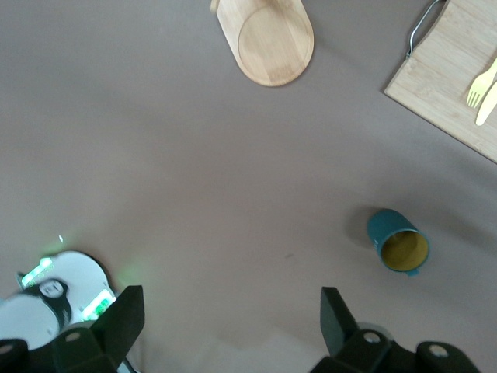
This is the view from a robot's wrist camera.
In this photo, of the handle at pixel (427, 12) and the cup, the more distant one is the cup.
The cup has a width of 8.4 cm.
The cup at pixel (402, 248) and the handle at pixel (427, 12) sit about 40.2 cm from each other.
